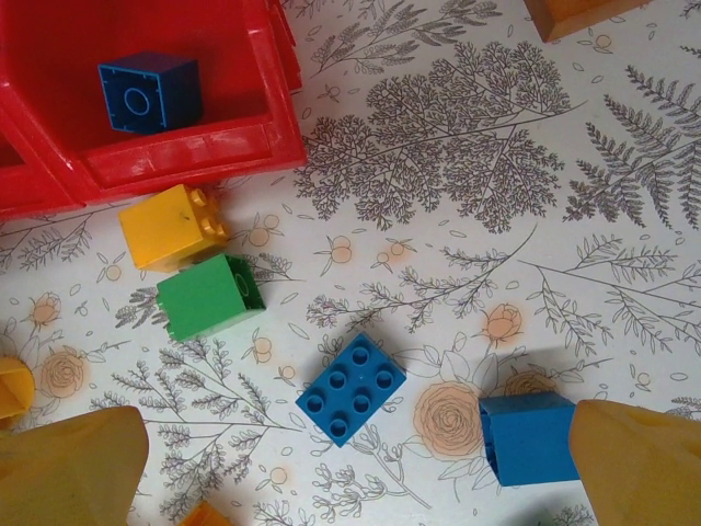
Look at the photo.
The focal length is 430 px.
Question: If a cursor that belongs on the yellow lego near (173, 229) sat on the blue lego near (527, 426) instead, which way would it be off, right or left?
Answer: Right.

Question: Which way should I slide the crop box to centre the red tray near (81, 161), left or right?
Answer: Left.

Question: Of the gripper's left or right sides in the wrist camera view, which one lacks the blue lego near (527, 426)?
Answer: Left.

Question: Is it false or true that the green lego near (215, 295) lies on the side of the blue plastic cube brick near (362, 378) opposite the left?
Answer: False.

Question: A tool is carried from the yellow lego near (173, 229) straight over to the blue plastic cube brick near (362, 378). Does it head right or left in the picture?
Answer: Right.

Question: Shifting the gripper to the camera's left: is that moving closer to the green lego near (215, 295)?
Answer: Yes.

